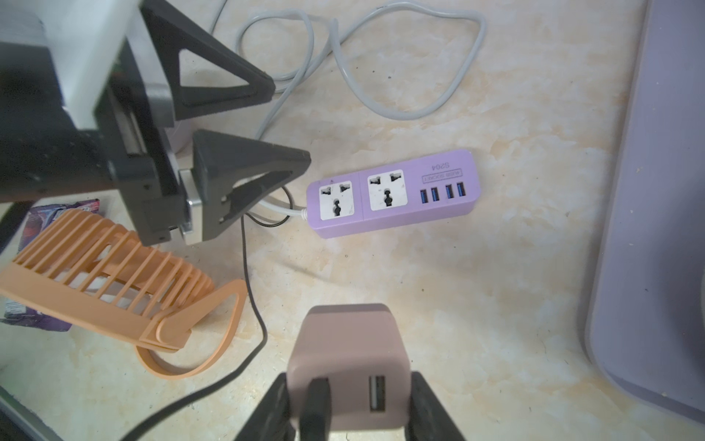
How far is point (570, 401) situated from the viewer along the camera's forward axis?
0.600 ft

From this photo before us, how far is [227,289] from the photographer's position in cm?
23.7

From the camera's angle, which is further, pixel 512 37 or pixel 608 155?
pixel 512 37

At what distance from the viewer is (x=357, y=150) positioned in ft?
0.907

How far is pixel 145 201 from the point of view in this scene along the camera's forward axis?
119 mm

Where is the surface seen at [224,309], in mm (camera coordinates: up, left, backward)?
(-80, 134, -267)

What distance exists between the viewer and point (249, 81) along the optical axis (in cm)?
17.0

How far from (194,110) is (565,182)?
30.6 cm

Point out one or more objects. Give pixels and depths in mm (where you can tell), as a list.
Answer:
- short lilac plastic power strip [392, 195]: 217 mm
- flat lilac tray [667, 191]
- pale pink plastic plug block [349, 366]: 79 mm

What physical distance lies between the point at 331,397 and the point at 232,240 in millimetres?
246

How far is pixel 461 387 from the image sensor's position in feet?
0.660

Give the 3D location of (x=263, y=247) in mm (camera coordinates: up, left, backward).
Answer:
(-18, 95, -274)

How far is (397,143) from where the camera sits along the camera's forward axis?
267mm

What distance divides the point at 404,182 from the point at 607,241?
0.539 feet

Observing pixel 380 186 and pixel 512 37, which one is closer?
pixel 380 186

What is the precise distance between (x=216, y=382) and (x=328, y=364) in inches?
9.22

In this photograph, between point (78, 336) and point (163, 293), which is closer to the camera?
point (163, 293)

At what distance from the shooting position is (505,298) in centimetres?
20.8
